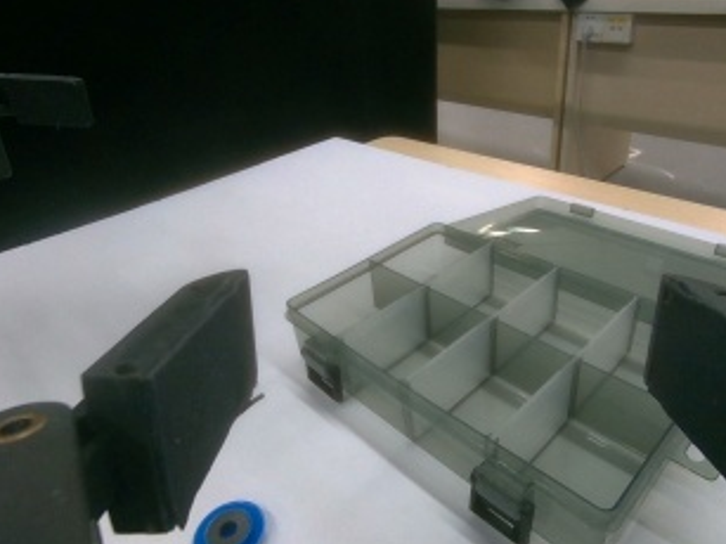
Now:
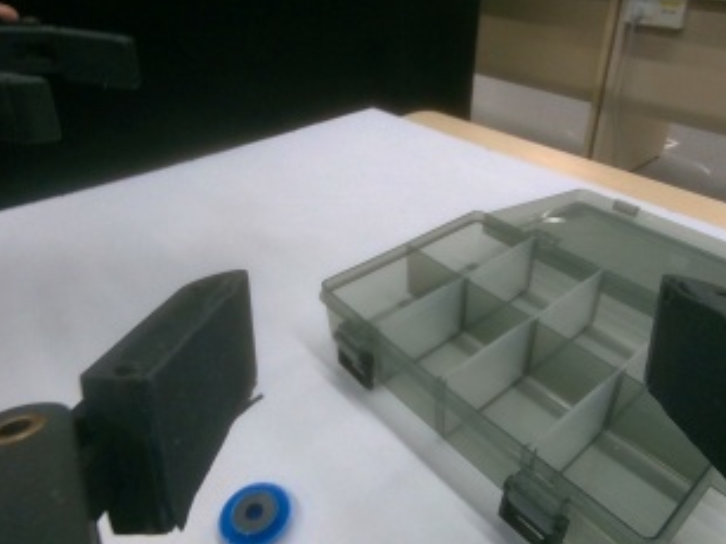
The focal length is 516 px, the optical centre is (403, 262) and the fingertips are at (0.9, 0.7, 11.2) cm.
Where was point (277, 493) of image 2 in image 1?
[251, 509]
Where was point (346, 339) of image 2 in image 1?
[312, 354]
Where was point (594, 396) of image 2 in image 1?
[552, 384]
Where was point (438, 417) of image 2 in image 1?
[407, 421]
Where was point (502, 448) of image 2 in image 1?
[468, 442]
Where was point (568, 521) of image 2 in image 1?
[534, 505]
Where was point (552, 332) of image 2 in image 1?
[514, 330]
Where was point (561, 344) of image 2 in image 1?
[525, 342]
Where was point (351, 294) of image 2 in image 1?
[316, 311]
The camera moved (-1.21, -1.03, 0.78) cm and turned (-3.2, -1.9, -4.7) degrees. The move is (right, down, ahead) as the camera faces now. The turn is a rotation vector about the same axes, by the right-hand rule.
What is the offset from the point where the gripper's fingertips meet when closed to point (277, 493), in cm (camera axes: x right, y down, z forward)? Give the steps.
Match in image 1: (251, 509)
Lens distortion: small
Without the rotation = (251, 509) rotated by (3.2, 1.9, 4.7) degrees = (255, 460)
Disparity in y = 460 - 493 = -33 px
Pixels from centre = 460 - 262 = 198 px
Depth = (focal length * move down - pixels from centre * move ahead) / disparity = (516 * (-1.03) - 198 * 0.78) / (-33) = (-531.48 - 154.44) / (-33) = -685.92 / (-33) = 20.8 cm
Right of the camera = (x - centre x) * depth / focal length = (277 - 403) * 20.8 / 516 = -5.1 cm
Down from the camera = (y - centre y) * depth / focal length = (493 - 262) * 20.8 / 516 = 9.3 cm
From the fingertips = (right, down, depth) - fingertips = (-5.1, 9.3, 20.8) - (0.9, 0.7, 11.2) = (-6.0, 8.6, 9.6) cm
Would the fingertips close on that exact spot? no
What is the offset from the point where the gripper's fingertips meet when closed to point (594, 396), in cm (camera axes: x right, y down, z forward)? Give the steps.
Match in image 1: (552, 384)
Lens distortion: small
Without the rotation = (552, 384) rotated by (3.2, 1.9, 4.7) degrees = (559, 367)
Disparity in x = 559 - 594 = -35 px
Pixels from centre = 559 - 403 = 156 px
Depth = (focal length * move right - pixels from centre * move ahead) / disparity = (516 * (-1.21) - 156 * 0.78) / (-35) = (-624.36 - 121.68) / (-35) = -746.04 / (-35) = 21.3 cm
Right of the camera = (x - centre x) * depth / focal length = (594 - 403) * 21.3 / 516 = 7.9 cm
Down from the camera = (y - centre y) * depth / focal length = (396 - 262) * 21.3 / 516 = 5.5 cm
From the fingertips = (right, down, depth) - fingertips = (7.9, 5.5, 21.3) - (0.9, 0.7, 11.2) = (7.0, 4.8, 10.1) cm
Would the fingertips close on that exact spot? no
